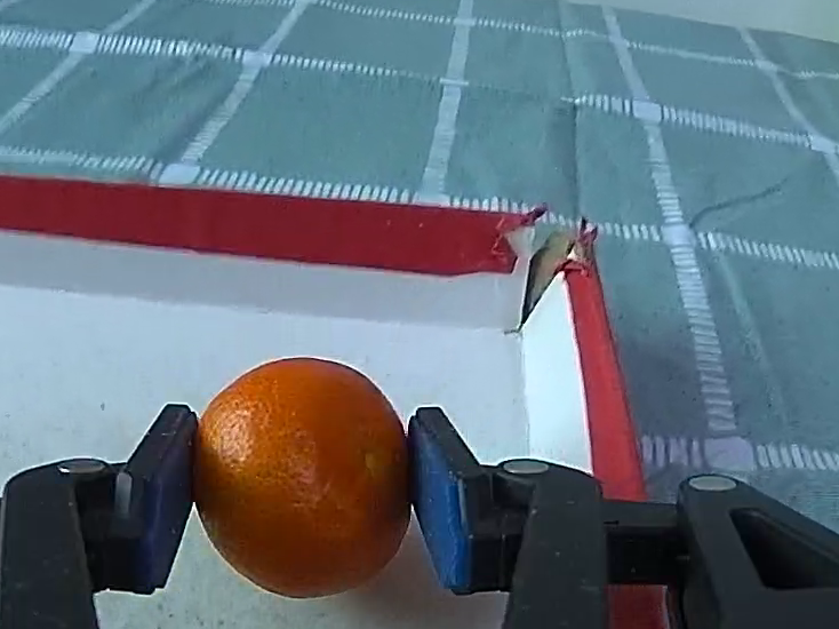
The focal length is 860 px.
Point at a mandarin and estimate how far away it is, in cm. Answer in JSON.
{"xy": [301, 447], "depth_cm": 11.8}
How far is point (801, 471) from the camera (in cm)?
18.5
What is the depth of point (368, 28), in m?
0.443
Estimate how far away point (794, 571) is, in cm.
7.1
